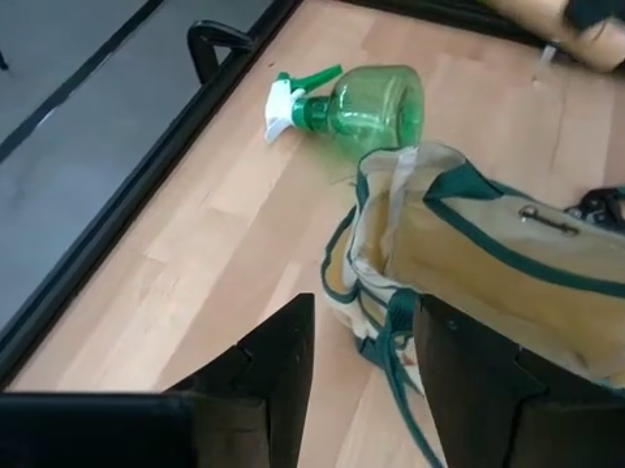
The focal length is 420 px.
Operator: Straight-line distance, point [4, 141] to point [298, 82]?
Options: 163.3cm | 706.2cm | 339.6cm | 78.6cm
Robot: 163.3cm
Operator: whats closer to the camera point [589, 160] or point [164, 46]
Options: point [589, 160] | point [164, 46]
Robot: point [589, 160]
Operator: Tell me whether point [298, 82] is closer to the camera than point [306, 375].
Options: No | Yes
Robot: No
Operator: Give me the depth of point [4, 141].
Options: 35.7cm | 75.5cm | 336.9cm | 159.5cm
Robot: 159.5cm
